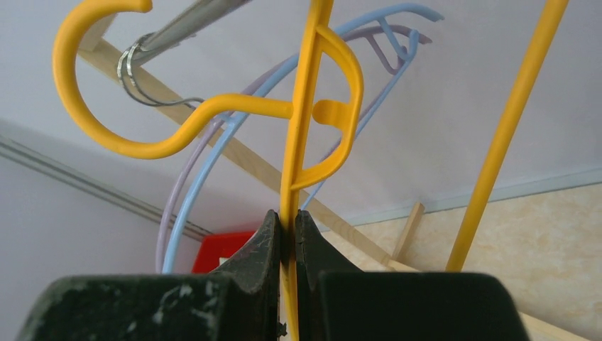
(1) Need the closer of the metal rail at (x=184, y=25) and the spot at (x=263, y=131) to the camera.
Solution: The metal rail at (x=184, y=25)
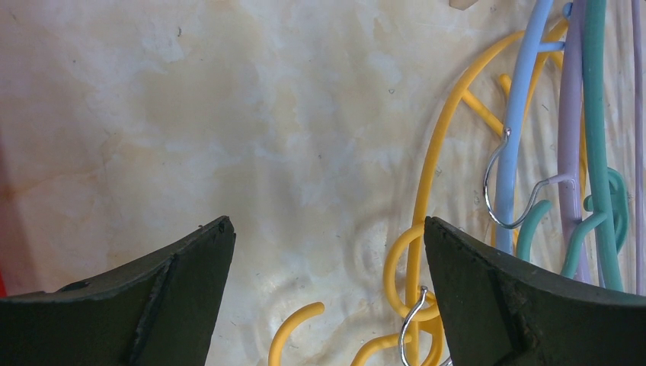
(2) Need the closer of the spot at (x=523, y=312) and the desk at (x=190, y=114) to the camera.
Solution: The spot at (x=523, y=312)
